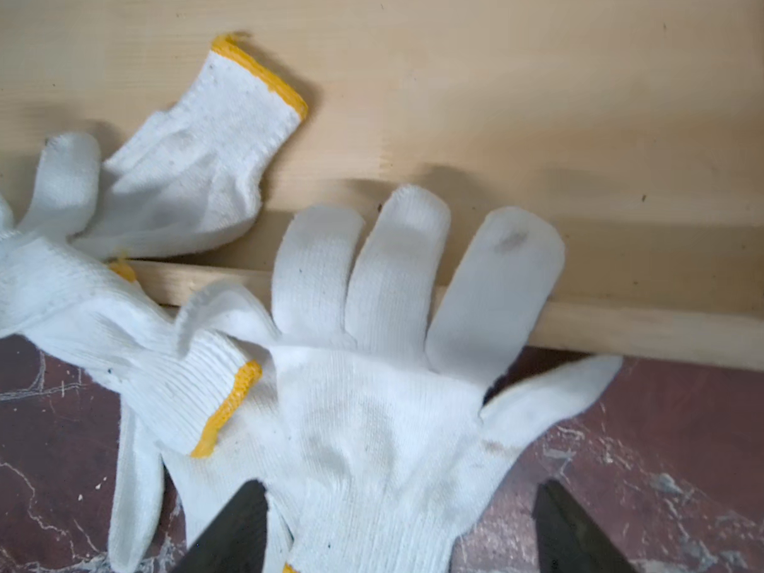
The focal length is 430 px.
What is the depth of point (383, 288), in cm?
15.2
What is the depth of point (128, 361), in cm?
19.6
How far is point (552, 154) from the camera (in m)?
0.188
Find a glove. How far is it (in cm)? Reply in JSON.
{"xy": [402, 453], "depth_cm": 19.3}
